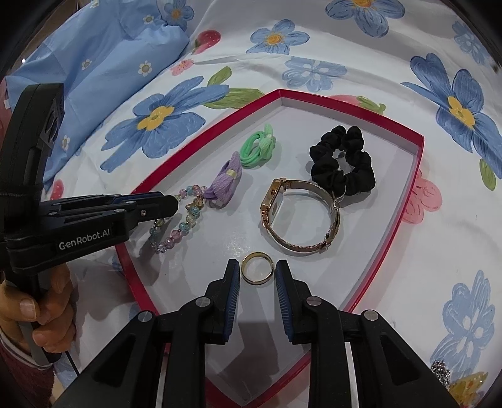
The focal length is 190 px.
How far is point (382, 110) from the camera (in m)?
0.193
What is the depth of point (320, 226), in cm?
14.1
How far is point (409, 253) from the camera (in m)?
0.113
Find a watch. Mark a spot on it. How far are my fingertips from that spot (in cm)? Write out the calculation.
Where the fingertips would meet: at (256, 268), depth: about 12.9 cm
Watch: at (269, 208), depth: about 13.5 cm
Ahead = object depth - fingertip depth = 13.5 - 12.9 = 0.6 cm
Right of the fingertips: about 0.9 cm
Down from the fingertips: about -4.1 cm
Total distance = sqrt(ahead^2 + right^2 + down^2) = sqrt(0.6^2 + 0.9^2 + (-4.1)^2) = 4.2 cm
